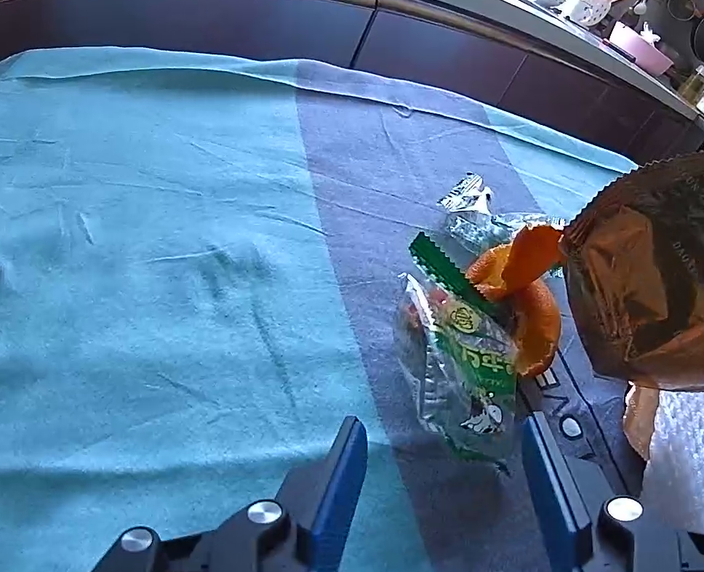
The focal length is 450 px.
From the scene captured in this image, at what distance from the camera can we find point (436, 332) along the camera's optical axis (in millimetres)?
136

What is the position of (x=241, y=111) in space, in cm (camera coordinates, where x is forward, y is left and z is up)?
(24.9, 6.9, 10.3)

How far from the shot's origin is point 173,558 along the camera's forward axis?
0.071m

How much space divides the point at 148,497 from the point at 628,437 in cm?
18.6

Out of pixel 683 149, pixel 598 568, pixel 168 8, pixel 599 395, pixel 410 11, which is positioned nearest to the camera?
pixel 598 568

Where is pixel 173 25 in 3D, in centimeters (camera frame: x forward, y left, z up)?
(42.3, 22.0, 29.6)

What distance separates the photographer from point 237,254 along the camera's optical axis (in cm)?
17.8

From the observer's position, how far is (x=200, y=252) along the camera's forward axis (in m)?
0.173

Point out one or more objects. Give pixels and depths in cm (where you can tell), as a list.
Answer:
- brown foil wrapper [650,294]: 13.8 cm
- clear green snack bag [464,379]
- small crumpled clear wrapper [470,208]

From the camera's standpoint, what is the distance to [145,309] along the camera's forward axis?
0.485 feet

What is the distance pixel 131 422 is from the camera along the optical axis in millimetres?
121

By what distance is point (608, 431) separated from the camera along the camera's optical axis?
17.4 centimetres

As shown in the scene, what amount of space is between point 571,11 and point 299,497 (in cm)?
158.2

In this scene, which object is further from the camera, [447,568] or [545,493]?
[447,568]

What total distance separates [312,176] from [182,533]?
0.176 meters

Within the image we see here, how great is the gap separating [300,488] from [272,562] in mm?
22

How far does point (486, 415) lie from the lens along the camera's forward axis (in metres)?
0.127

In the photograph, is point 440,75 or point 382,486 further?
point 440,75
